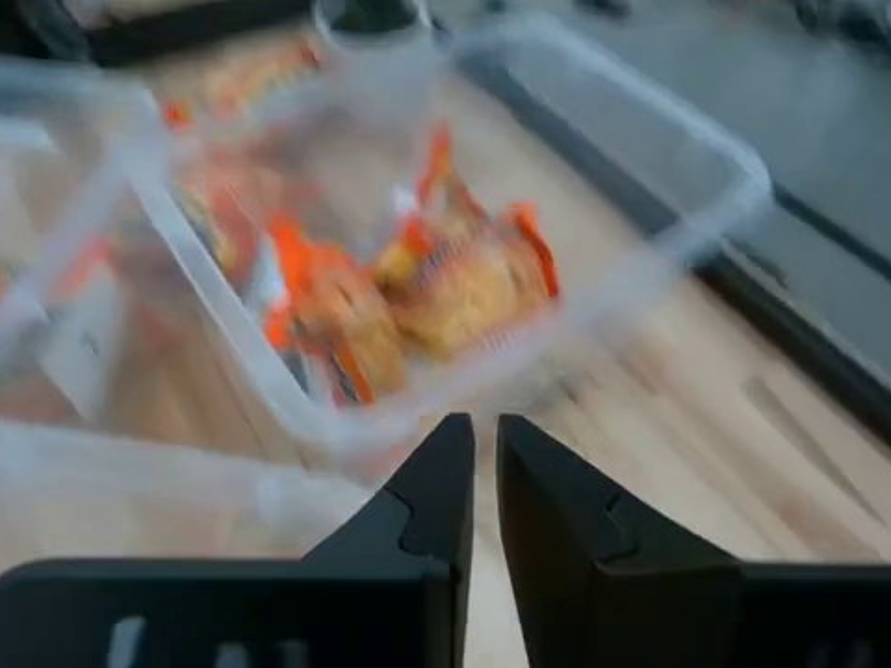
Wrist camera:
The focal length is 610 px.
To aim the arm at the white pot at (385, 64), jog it 1 in left and 3 in up.
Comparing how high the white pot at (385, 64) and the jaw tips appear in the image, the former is higher.
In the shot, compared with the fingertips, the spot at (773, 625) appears lower.
